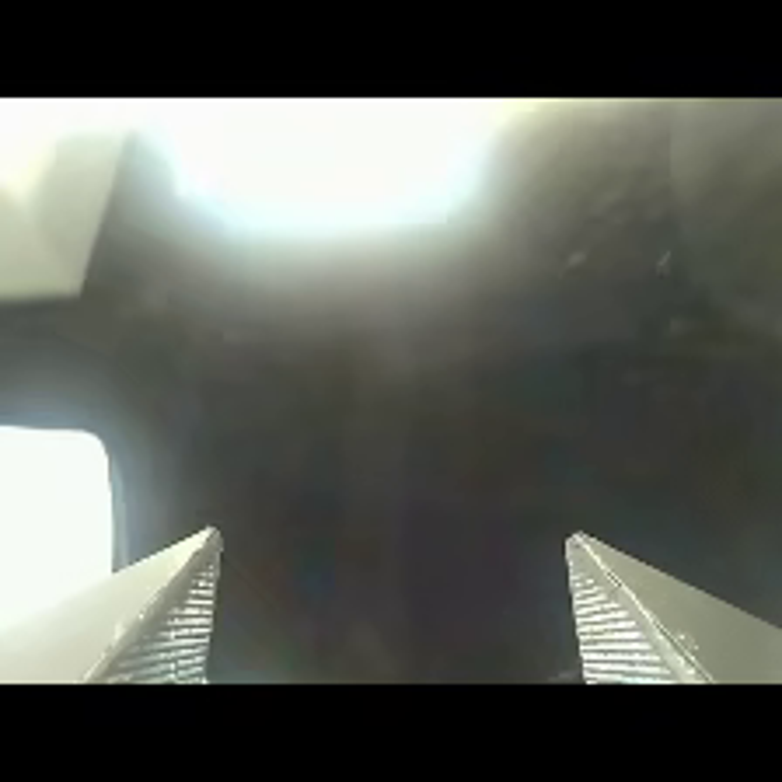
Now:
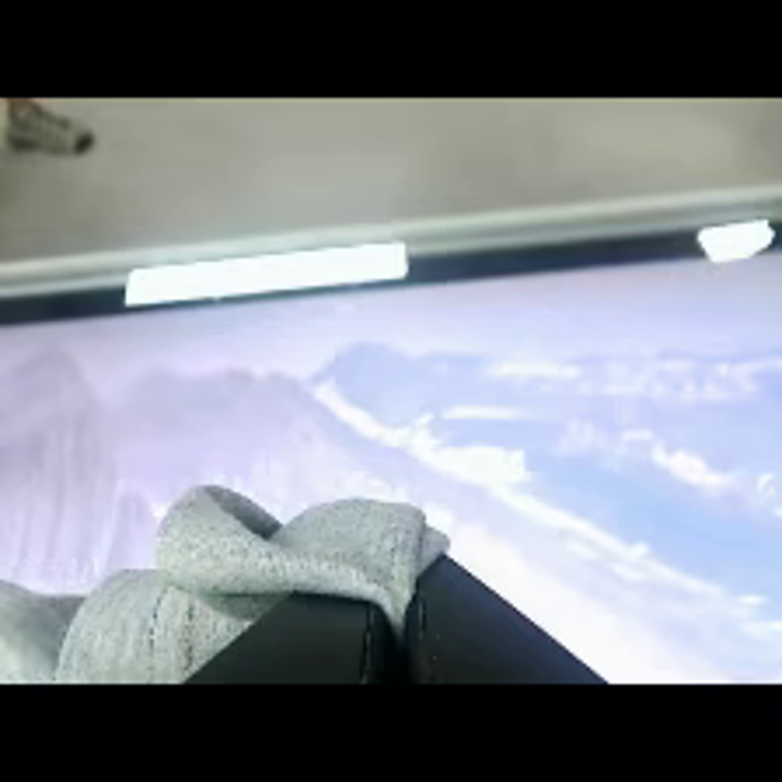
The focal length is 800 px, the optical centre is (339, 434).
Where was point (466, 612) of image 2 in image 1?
on the gripper
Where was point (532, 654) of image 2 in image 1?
on the gripper
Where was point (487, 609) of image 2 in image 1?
on the gripper
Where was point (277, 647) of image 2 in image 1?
on the gripper
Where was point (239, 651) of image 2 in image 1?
on the gripper
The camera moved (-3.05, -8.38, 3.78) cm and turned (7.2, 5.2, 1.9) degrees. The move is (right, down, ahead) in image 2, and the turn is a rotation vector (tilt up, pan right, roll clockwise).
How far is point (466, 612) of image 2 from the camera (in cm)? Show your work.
Match in image 1: it moves with the camera, so can't triangulate
Depth by eye ≈ 12.5 cm
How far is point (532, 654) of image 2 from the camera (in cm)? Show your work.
Match in image 1: it moves with the camera, so can't triangulate
Depth by eye ≈ 11.1 cm
